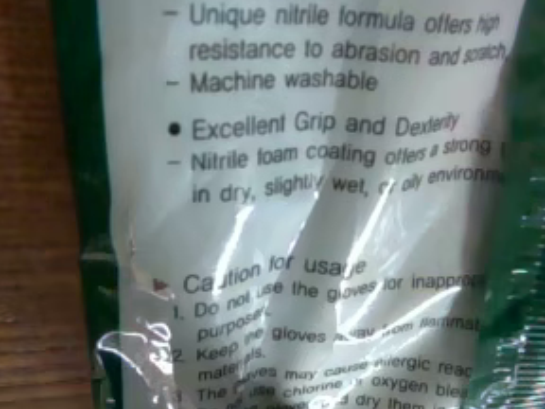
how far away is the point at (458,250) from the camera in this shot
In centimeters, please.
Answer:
8.1 cm
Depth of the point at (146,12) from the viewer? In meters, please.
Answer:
0.065 m
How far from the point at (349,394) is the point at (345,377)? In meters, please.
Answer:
0.003 m
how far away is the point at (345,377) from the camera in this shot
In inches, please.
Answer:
3.4 in
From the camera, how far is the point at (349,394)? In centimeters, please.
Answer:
8.7 cm
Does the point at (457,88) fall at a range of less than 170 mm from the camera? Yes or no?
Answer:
Yes
